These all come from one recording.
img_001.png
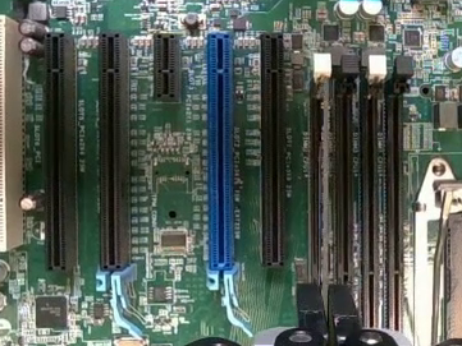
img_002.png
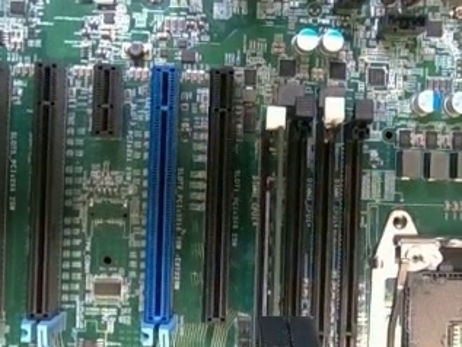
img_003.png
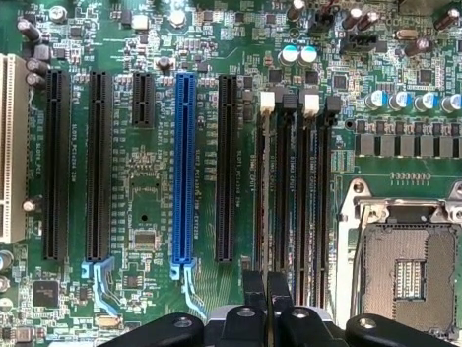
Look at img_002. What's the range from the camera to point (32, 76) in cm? 21.0
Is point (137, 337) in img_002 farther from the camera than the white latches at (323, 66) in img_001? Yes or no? Yes
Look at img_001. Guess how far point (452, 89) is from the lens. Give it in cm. 19.8
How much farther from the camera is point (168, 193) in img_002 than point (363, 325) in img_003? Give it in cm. 10.1
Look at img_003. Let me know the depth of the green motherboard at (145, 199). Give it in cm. 19.3
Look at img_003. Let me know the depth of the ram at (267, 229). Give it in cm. 19.4
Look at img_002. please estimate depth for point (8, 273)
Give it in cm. 20.8
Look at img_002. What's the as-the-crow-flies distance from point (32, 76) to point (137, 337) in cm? 10.3
